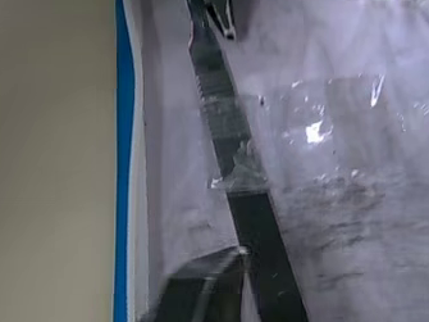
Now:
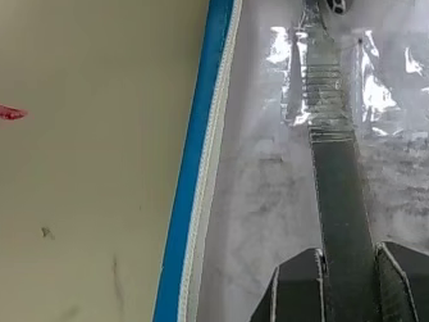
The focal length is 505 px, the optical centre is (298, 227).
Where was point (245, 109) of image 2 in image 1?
[167, 179]
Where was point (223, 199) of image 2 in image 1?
[160, 265]
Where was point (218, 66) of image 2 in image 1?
[136, 146]
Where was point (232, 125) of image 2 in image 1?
[157, 195]
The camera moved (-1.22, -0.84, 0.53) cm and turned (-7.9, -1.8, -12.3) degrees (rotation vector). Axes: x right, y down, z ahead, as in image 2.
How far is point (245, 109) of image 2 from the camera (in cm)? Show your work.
In image 1: (167, 179)
Lens distortion: small
Corrected for the turn = (167, 179) rotated by (7.9, 1.8, 12.3) degrees = (201, 83)
Disparity in x = 201 − 245 = -44 px
Pixels from centre = 201 − 298 = -97 px
Depth = (focal length × move right − pixels from centre × move ahead) / disparity = (505 × (-1.22) − (-97) × 0.53) / (-44) = (-616.1 − (-51.41)) / (-44) = -564.69 / (-44) = 12.8 cm
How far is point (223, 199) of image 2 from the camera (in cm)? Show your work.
In image 1: (160, 265)
Lens distortion: small
Corrected for the turn = (160, 265) rotated by (7.9, 1.8, 12.3) degrees = (179, 167)
Disparity in x = 179 − 223 = -44 px
Pixels from centre = 179 − 298 = -119 px
Depth = (focal length × move right − pixels from centre × move ahead) / disparity = (505 × (-1.22) − (-119) × 0.53) / (-44) = (-616.1 − (-63.07)) / (-44) = -553.03 / (-44) = 12.6 cm
